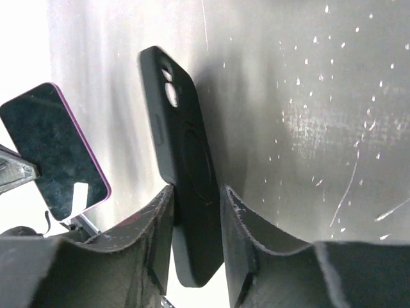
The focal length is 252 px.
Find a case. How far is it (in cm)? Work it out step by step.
Position in the image: (182, 173)
Endpoints: (166, 54), (206, 281)
Apparent size = √((206 - 166)² + (281 - 54)²) = 230 px
True size ≈ 14.5 cm
Depth = focal length · true size / apparent size = 252 · 14.5 / 230 = 15.9 cm
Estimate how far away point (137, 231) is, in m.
0.081
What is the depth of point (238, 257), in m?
0.070
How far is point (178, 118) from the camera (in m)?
0.164
